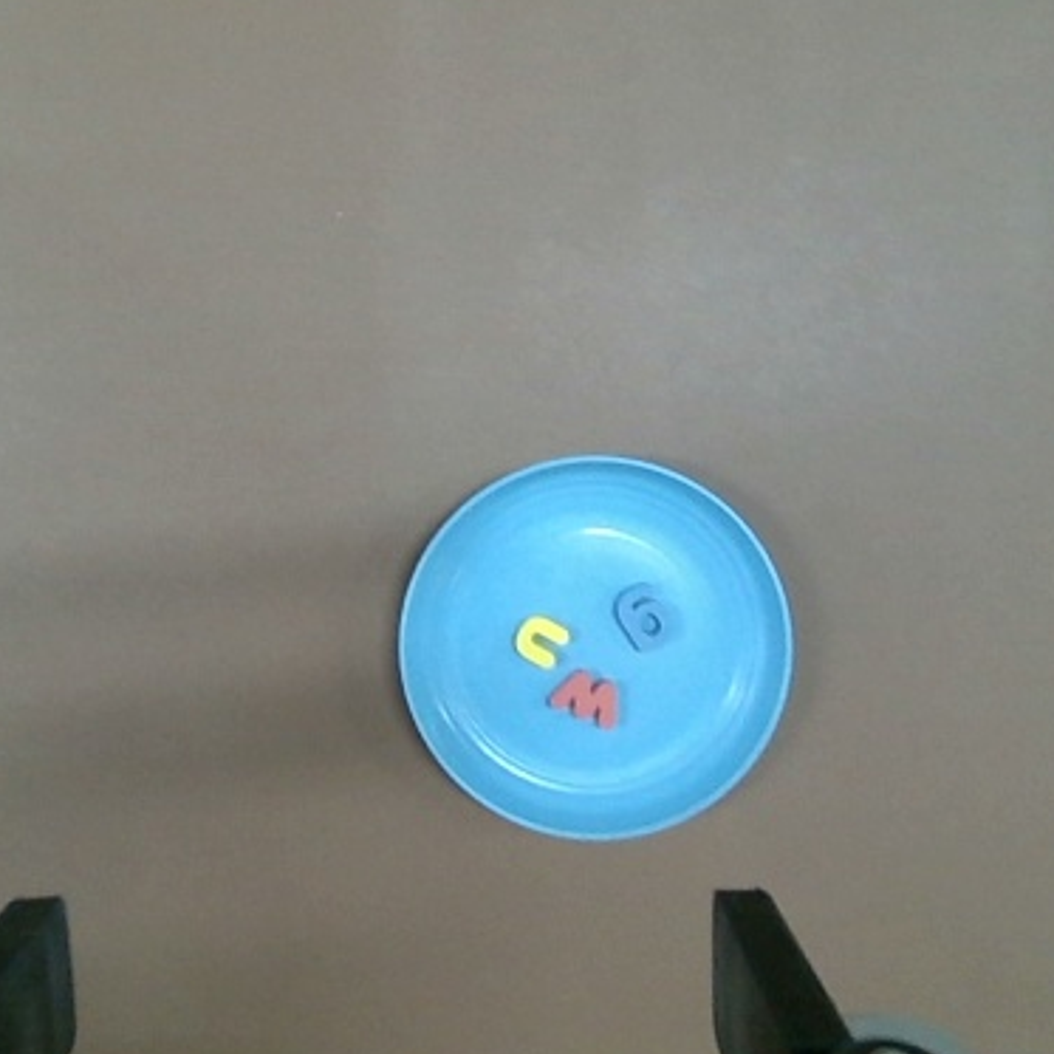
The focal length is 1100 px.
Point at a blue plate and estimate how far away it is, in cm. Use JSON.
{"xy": [594, 634], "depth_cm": 56.9}
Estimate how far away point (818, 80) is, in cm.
54.2
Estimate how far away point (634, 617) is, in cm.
56.6
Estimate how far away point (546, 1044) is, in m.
0.598
